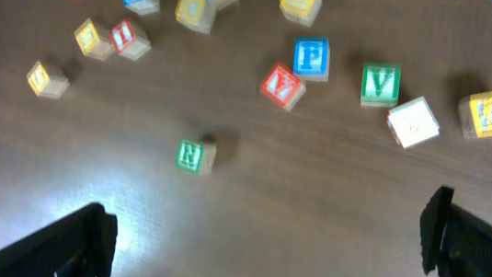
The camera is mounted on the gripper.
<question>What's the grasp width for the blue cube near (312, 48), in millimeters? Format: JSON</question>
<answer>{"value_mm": 32}</answer>
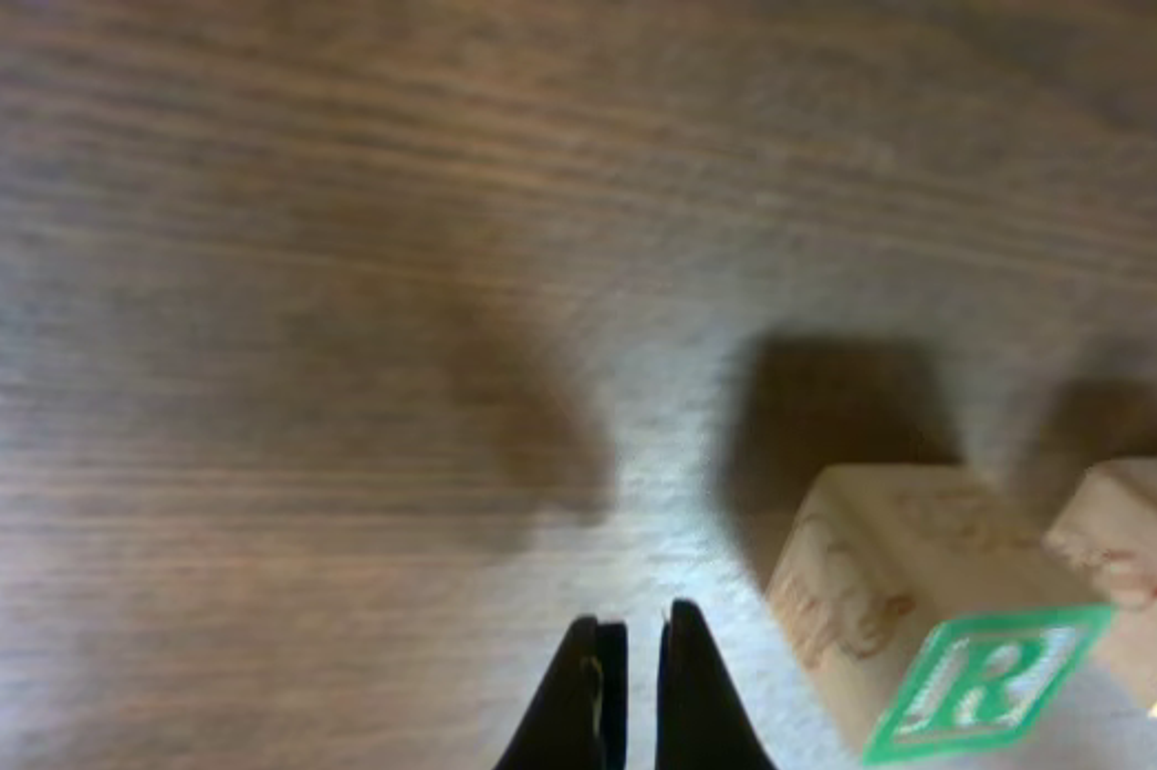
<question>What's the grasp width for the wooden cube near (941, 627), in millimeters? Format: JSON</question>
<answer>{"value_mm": 44}</answer>
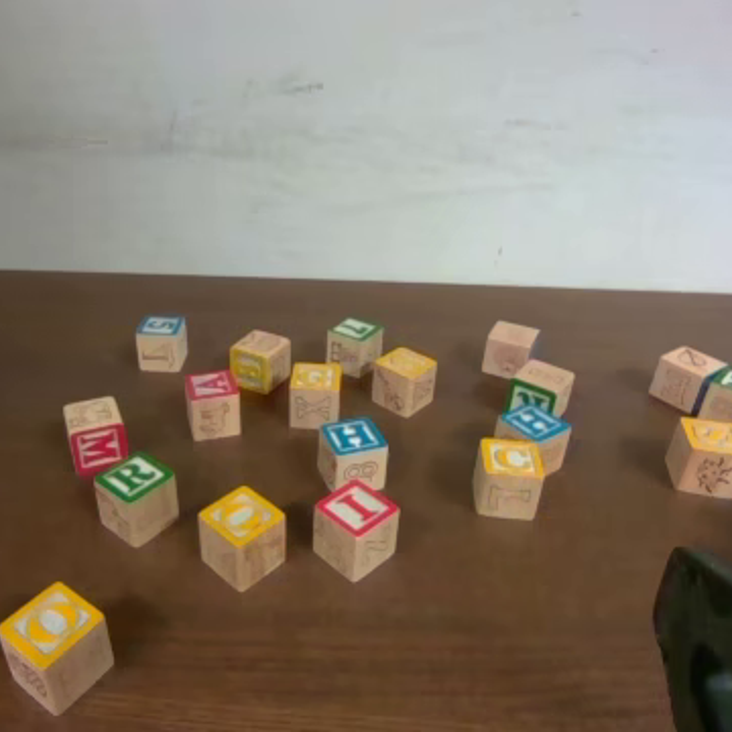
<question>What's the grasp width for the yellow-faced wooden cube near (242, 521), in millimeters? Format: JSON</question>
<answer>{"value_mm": 43}</answer>
